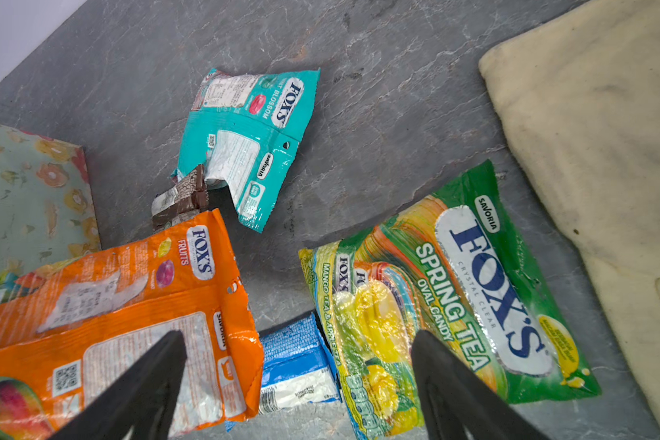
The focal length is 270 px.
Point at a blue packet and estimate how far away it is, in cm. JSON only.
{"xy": [300, 379], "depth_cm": 21.2}
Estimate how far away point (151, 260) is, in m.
0.164
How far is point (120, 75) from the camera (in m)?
0.401
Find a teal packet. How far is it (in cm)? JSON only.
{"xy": [250, 115], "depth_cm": 22.1}
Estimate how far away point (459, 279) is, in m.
0.164
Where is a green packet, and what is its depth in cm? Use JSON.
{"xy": [440, 272], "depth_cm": 16.8}
